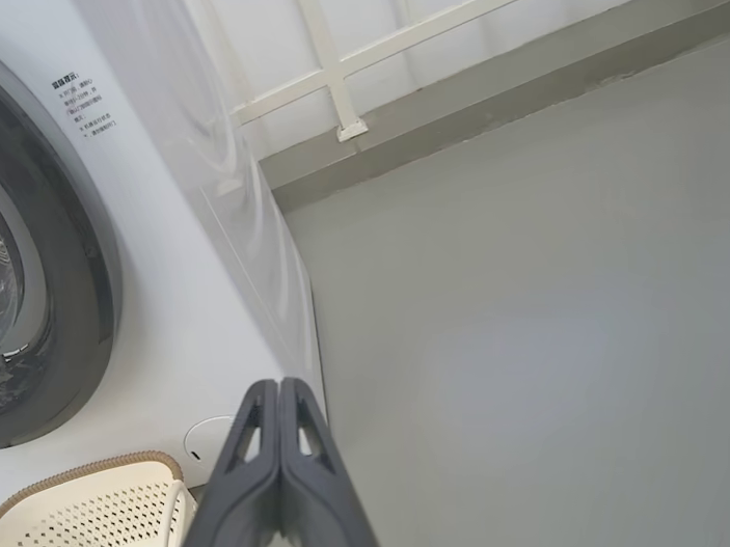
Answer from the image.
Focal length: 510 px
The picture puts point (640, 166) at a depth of 0.91 meters.
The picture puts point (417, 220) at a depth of 1.01 meters.
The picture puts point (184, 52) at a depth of 0.53 meters.
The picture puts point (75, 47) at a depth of 0.33 meters.
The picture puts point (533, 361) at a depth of 0.64 meters.
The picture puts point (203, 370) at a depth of 0.50 meters.
